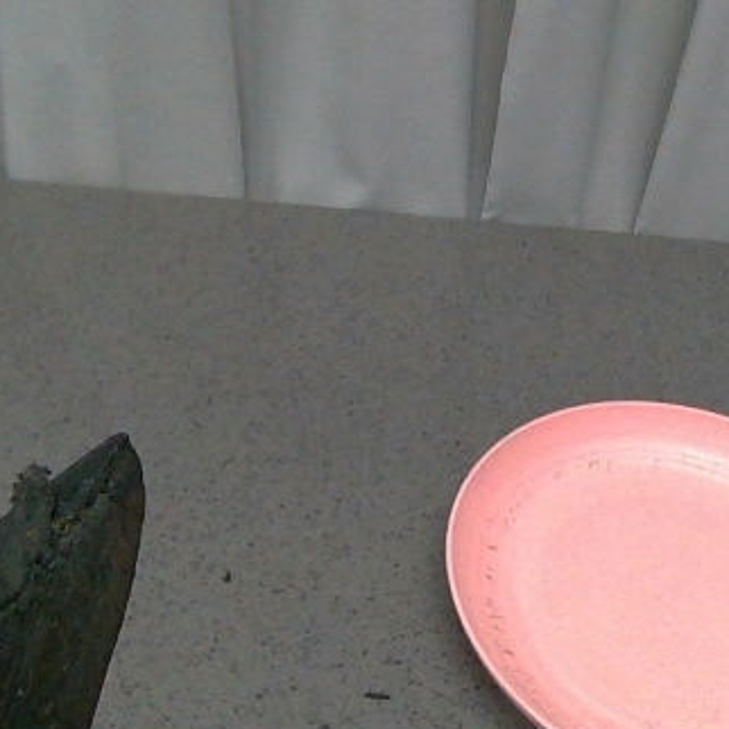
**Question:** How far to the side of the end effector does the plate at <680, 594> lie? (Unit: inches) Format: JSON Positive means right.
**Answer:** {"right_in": 4.4}

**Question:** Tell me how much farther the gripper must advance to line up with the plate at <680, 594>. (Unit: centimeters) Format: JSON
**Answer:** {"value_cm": 22.5}

